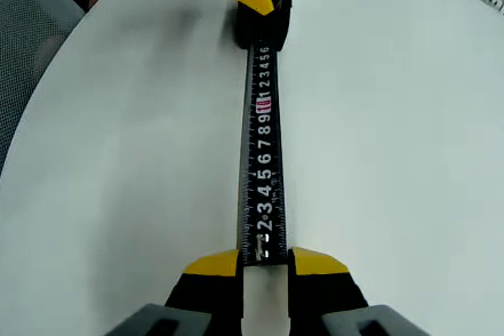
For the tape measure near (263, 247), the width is 2.4 cm.
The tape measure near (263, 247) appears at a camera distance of 11.5 cm.
